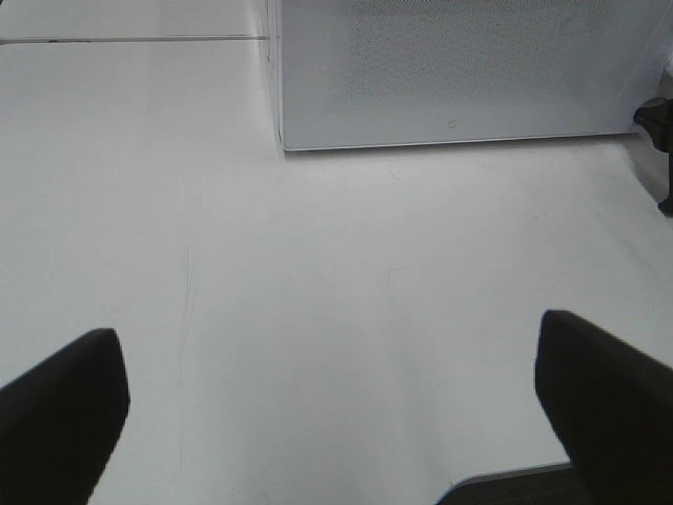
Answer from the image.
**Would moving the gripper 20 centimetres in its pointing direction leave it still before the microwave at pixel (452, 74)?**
Yes

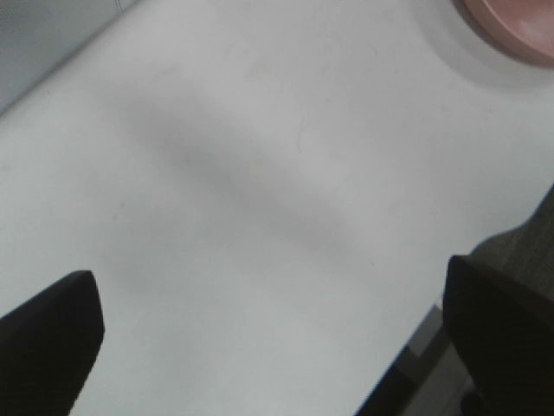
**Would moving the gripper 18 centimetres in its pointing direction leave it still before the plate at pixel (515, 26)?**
Yes

